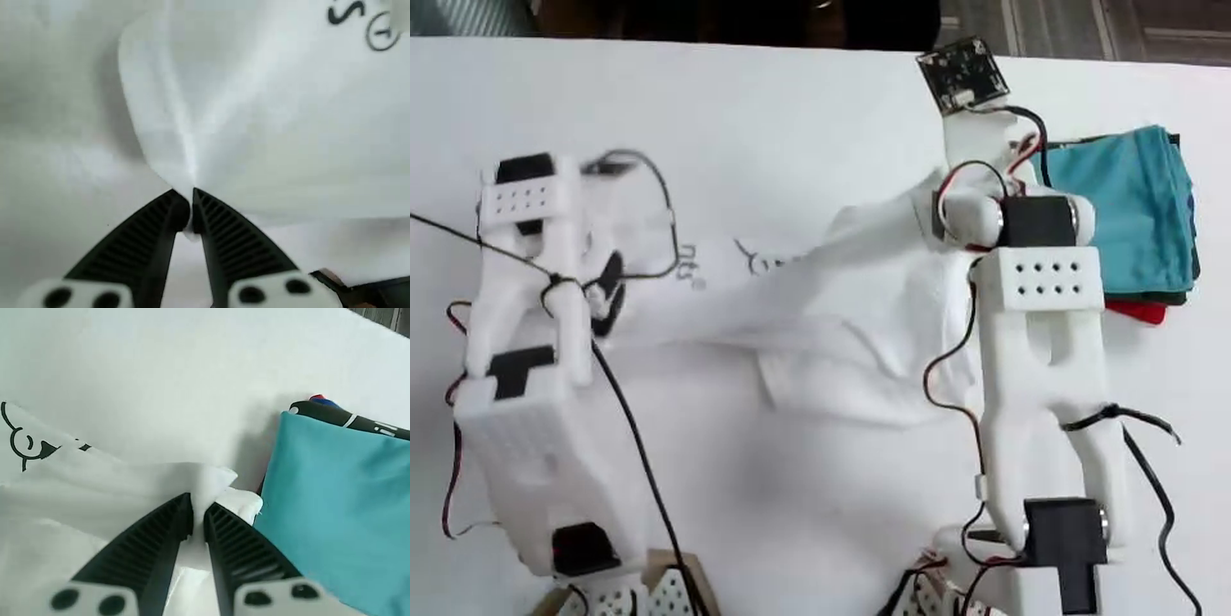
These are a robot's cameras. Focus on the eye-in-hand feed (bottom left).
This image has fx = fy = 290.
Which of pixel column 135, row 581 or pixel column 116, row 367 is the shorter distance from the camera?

pixel column 135, row 581

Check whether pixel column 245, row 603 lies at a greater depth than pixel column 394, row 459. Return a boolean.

false

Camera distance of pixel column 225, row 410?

about 280 mm

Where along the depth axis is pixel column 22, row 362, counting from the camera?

about 263 mm

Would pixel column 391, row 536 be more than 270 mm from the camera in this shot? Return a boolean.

false

